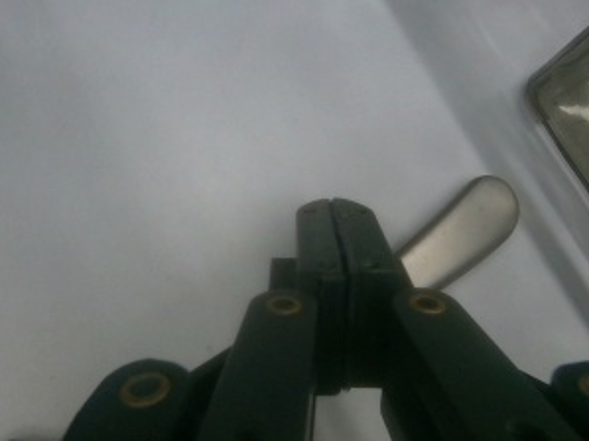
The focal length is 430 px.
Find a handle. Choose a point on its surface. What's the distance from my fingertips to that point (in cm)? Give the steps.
Where the fingertips would meet: at (326, 230), depth: about 11.2 cm
Handle: at (465, 227), depth: about 11.7 cm
Ahead = object depth - fingertip depth = 11.7 - 11.2 = 0.5 cm
Right of the fingertips: about 3.8 cm
Down from the fingertips: about 0.0 cm
Total distance = sqrt(ahead^2 + right^2 + down^2) = sqrt(0.5^2 + 3.8^2 + 0.0^2) = 3.8 cm
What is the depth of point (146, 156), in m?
0.115
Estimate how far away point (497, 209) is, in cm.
11.8
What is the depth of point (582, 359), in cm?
11.5
